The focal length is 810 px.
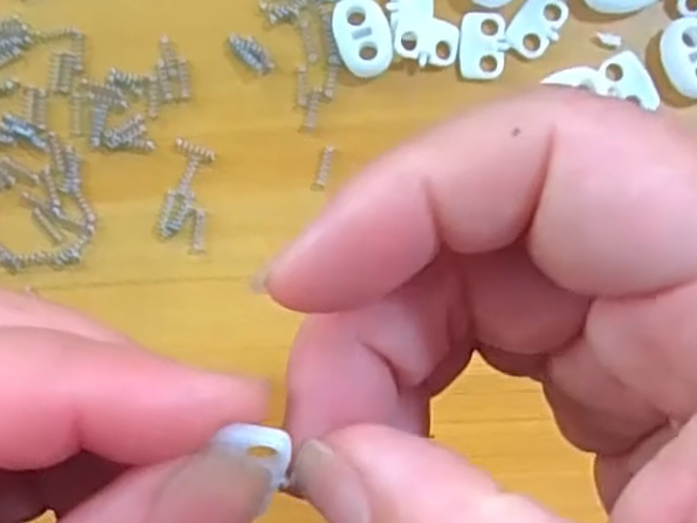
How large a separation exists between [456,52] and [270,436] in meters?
0.148

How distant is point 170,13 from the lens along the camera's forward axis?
0.747 ft

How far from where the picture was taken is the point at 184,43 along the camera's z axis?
0.227 metres

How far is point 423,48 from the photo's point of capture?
0.223 metres

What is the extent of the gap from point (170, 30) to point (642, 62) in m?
0.133

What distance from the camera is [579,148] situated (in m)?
0.089

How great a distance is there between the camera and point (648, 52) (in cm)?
22.5

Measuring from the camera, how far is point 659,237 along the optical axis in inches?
3.39

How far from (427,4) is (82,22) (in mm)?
98

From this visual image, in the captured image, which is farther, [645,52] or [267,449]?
[645,52]

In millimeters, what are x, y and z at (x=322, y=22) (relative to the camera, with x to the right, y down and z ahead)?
(-7, -67, 225)

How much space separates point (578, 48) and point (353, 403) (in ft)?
0.494

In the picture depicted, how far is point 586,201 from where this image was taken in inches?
3.50

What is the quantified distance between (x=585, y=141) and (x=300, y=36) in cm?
15.1

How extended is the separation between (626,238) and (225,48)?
16.3 centimetres

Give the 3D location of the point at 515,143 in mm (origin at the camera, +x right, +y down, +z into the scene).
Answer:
(19, -13, 91)

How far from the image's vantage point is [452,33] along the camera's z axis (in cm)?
22.4

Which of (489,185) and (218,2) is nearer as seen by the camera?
(489,185)

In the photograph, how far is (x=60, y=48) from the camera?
0.744 ft

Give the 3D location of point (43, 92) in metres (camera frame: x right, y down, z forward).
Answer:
(-0.086, -0.048, 0.227)

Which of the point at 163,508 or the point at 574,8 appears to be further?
the point at 574,8
